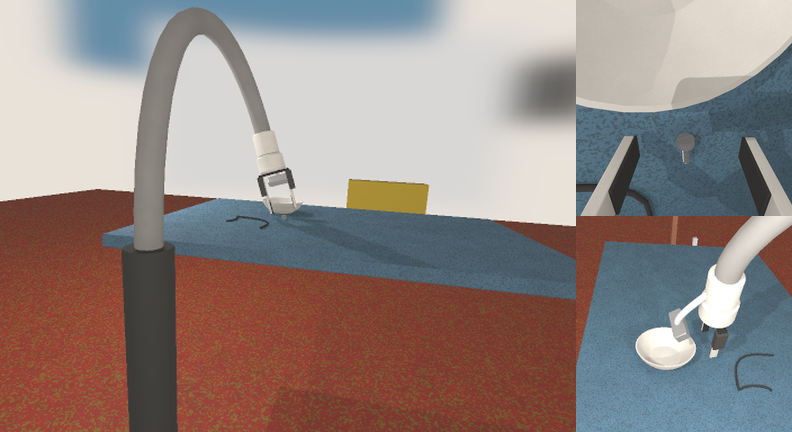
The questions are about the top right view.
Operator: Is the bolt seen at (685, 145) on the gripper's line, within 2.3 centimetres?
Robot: yes
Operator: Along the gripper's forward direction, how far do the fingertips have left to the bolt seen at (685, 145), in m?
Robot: approximately 0.012 metres
